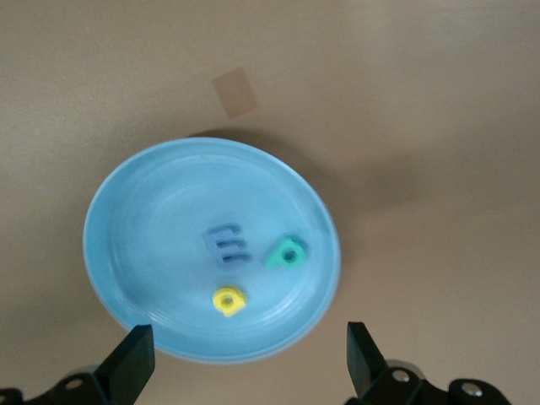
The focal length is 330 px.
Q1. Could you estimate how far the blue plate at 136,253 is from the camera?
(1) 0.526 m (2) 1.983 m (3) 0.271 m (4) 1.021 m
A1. 3

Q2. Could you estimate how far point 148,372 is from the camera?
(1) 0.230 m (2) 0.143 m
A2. 2

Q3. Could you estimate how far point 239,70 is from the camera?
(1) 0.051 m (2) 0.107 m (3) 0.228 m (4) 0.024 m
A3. 3

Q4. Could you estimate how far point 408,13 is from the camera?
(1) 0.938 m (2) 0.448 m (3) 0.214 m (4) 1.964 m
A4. 3

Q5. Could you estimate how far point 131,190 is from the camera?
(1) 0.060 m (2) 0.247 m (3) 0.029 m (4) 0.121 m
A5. 2

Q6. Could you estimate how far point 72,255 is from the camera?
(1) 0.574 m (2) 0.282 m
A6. 2

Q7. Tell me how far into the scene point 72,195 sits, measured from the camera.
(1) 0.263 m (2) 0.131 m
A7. 1

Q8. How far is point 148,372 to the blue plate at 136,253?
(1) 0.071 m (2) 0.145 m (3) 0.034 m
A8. 2

